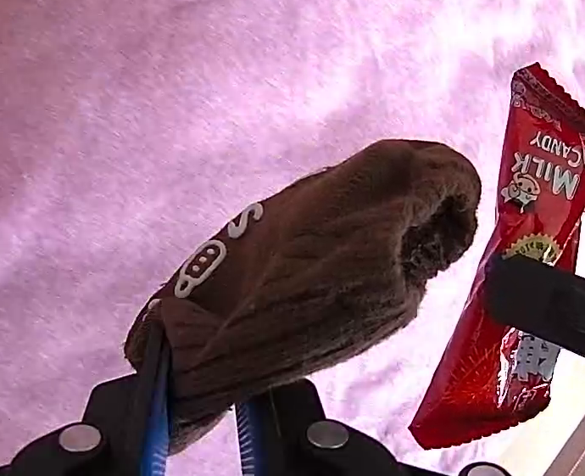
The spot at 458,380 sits 188 millimetres from the camera.
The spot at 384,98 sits 255 millimetres from the camera.
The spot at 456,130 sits 286 millimetres from the camera.
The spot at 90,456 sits 70 millimetres from the camera.
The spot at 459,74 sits 285 millimetres from the camera.
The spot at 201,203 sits 212 millimetres from the camera.
